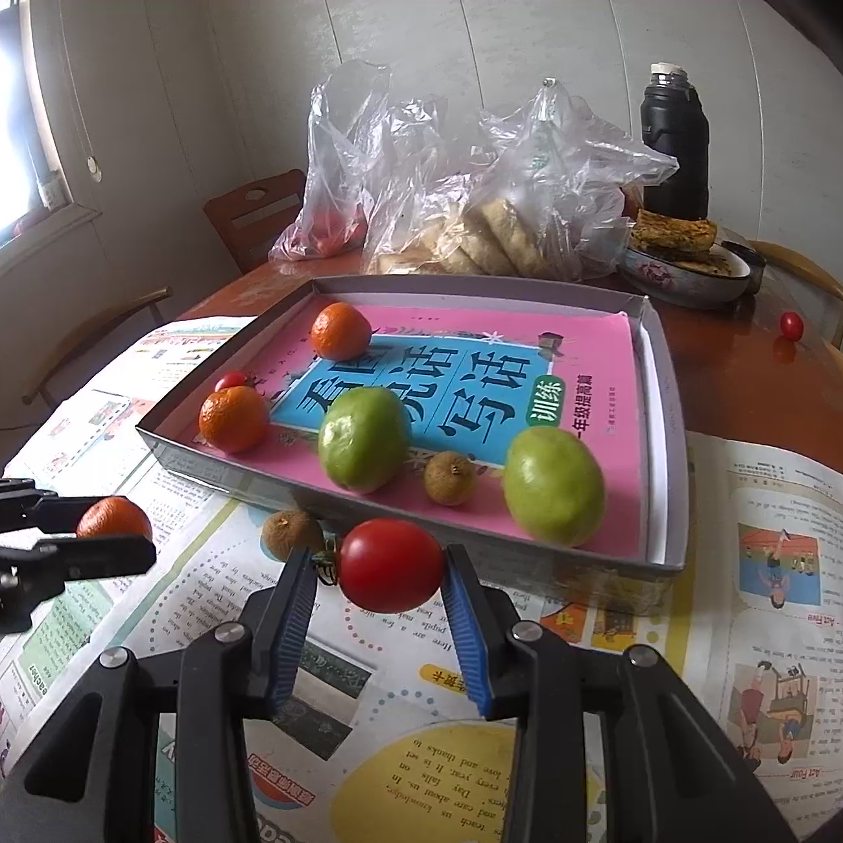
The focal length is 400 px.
Which is nearer to us in this shot, the newspaper located at x=415, y=750 or the bowl located at x=692, y=288?
=> The newspaper.
How wide is the cherry tomato located at x=390, y=563, so I know how far to open the claw?
=> Roughly 1.2 inches.
Please determine how far apart the bowl located at x=692, y=288 and the newspaper located at x=415, y=750 are.
=> Roughly 16.2 inches.
